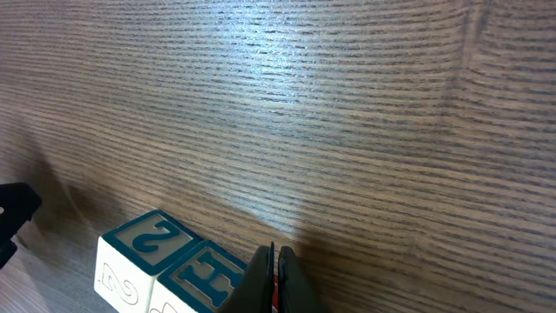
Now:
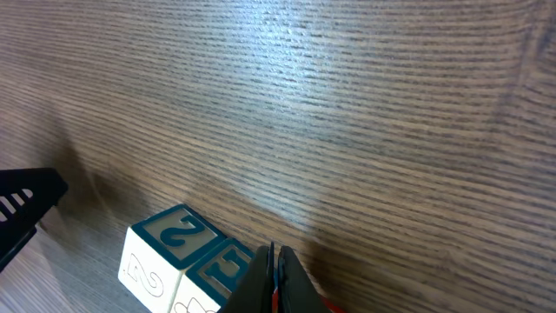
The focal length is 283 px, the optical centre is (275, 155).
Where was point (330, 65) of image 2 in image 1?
[285, 60]
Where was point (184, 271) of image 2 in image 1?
[156, 277]
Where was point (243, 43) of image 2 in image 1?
[202, 44]
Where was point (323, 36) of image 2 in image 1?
[276, 32]
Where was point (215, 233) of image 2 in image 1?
[190, 236]
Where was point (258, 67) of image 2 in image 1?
[218, 67]
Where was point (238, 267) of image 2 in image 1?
[213, 269]
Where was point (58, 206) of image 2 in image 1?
[34, 221]
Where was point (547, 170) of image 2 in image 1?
[496, 150]
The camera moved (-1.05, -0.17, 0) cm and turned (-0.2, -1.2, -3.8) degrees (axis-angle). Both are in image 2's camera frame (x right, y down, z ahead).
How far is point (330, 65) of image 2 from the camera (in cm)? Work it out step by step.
Match in image 1: (285, 60)
Lens distortion: small
Corrected for the turn = (285, 60) rotated by (0.2, 1.2, 3.8) degrees = (297, 60)
Parallax in x = 297 - 330 = -33 px
Pixels from centre = 297 - 275 = 22 px
Depth = (focal length * move right - pixels from centre * move ahead) / parallax = (283 * (-1.05) - 22 * 0) / (-33) = (-297.15 - 0) / (-33) = -297.15 / (-33) = 9.0 cm
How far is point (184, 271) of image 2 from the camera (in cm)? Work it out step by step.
Match in image 1: (156, 277)
Lens distortion: small
Corrected for the turn = (156, 277) rotated by (0.2, 1.2, 3.8) degrees = (155, 267)
Parallax in x = 155 - 184 = -29 px
Pixels from centre = 155 - 275 = -120 px
Depth = (focal length * move right - pixels from centre * move ahead) / parallax = (283 * (-1.05) - (-120) * 0) / (-29) = (-297.15 - 0) / (-29) = -297.15 / (-29) = 10.2 cm
